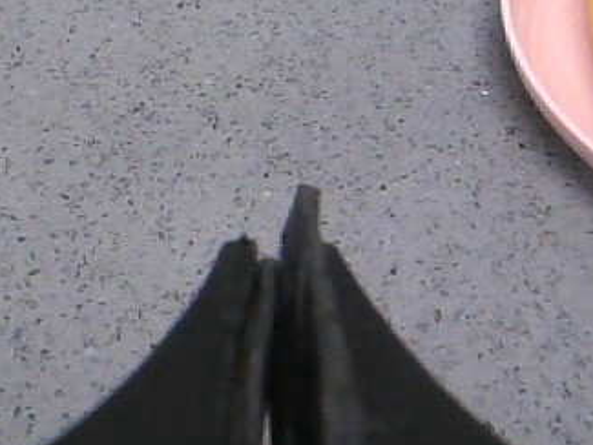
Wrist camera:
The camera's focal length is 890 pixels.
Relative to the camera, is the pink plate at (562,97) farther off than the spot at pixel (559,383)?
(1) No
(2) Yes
(2) Yes

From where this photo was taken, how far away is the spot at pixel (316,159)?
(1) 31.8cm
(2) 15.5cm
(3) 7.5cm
(1) 31.8cm

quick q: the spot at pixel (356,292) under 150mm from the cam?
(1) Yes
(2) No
(1) Yes

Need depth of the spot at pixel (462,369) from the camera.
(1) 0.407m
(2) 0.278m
(2) 0.278m

